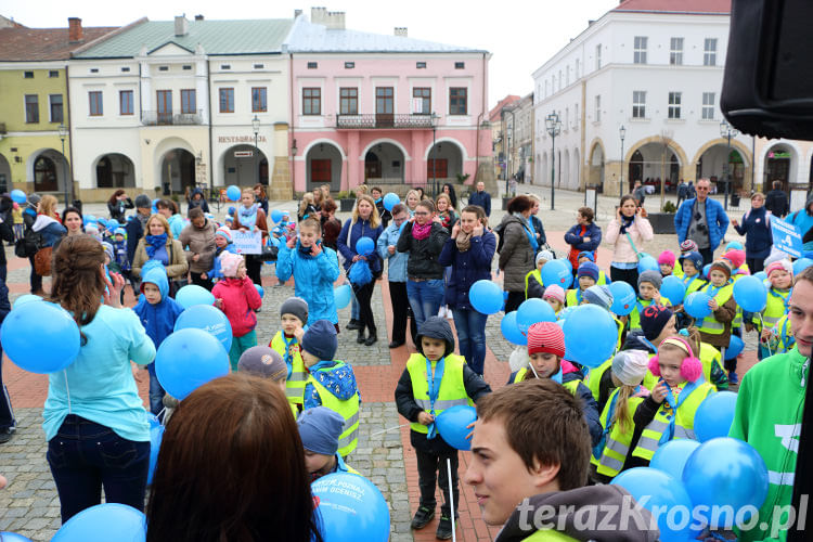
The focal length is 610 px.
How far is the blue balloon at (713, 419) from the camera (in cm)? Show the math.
Edge pixels: (716, 392), (716, 438)
Physical size ~ 22.6 cm
Size in pixels = 438 - 392 = 46 px
Distance = focal length * physical size / size in pixels = 610 * 22.6 / 46 = 299.7 cm
